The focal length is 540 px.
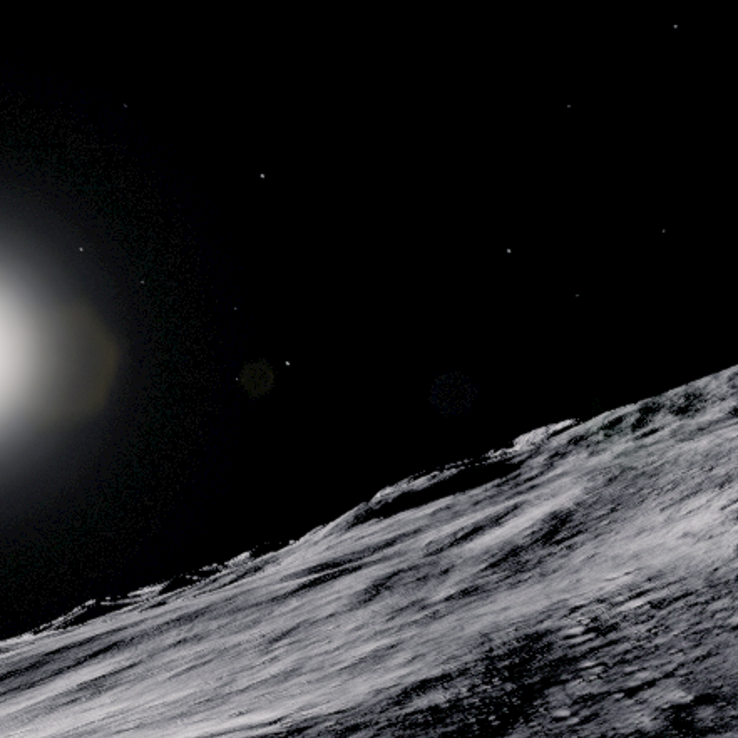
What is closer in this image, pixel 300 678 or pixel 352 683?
pixel 352 683

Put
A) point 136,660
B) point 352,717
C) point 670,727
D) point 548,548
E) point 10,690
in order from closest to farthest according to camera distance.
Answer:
point 670,727
point 352,717
point 548,548
point 136,660
point 10,690

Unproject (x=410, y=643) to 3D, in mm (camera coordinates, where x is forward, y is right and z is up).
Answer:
(28854, 2197, -15194)

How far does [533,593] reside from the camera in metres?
33.0

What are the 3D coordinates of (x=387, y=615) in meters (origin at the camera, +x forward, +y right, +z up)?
(38.66, 1.23, -18.29)

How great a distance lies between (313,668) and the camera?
2889 cm

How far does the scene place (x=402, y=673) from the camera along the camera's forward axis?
78.3 feet

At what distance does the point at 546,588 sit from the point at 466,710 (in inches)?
677

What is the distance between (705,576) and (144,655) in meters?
56.0

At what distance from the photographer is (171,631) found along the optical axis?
68093mm

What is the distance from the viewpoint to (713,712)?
14.7m

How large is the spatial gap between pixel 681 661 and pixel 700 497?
31649 mm

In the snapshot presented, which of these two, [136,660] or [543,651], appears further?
[136,660]

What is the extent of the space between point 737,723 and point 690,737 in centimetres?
128

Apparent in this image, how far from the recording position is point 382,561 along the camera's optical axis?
247 feet

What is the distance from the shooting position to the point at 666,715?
592 inches

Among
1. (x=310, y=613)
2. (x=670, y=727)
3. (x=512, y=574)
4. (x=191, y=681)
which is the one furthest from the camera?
(x=310, y=613)

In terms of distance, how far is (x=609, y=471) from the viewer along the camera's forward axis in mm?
79827

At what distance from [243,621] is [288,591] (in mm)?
14075

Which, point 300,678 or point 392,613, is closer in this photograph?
point 300,678

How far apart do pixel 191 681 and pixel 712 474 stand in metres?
47.7

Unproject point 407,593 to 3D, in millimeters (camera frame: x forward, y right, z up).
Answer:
(45639, 3171, -19638)

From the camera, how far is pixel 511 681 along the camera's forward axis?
1995 centimetres
